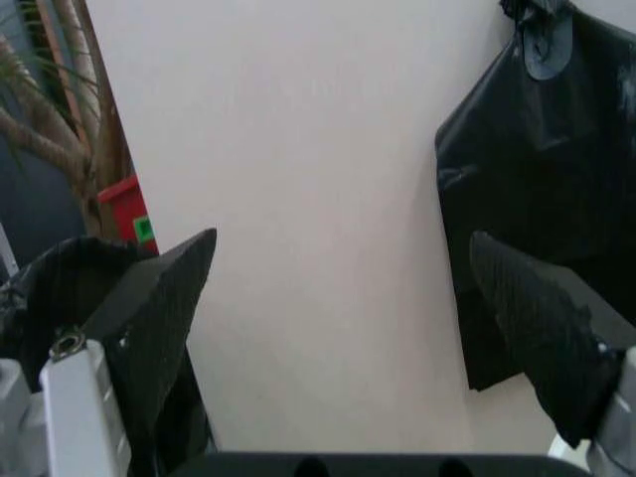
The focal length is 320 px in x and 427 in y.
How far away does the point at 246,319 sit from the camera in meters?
0.515

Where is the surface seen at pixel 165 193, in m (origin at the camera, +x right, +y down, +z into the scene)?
(-0.232, -0.054, 0.490)

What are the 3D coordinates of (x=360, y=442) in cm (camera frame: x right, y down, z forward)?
(7.4, 25.9, 54.3)

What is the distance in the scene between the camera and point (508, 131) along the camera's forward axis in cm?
41.1

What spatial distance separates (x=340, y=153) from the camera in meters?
0.457

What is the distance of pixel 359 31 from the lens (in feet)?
1.396

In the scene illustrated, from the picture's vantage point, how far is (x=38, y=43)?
901 mm

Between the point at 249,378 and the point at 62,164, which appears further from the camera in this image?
the point at 62,164

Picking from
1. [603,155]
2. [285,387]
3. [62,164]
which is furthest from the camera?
[62,164]

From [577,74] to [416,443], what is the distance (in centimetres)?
46.4

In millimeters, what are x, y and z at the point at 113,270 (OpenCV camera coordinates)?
(-325, 37, 510)

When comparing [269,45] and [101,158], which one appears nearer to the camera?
[269,45]

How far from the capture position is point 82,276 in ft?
1.550

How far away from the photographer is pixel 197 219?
1.614 ft

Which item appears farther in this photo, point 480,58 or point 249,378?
point 249,378

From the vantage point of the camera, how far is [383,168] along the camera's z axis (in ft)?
1.495

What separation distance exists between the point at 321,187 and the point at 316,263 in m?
0.088

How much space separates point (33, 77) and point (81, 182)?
22.8 centimetres

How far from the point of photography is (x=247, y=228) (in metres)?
0.488

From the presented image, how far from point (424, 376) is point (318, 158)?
306 mm

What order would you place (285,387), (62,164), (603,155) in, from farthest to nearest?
(62,164), (285,387), (603,155)

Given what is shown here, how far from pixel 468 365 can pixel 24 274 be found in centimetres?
60.1

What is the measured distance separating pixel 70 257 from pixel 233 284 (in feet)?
0.772
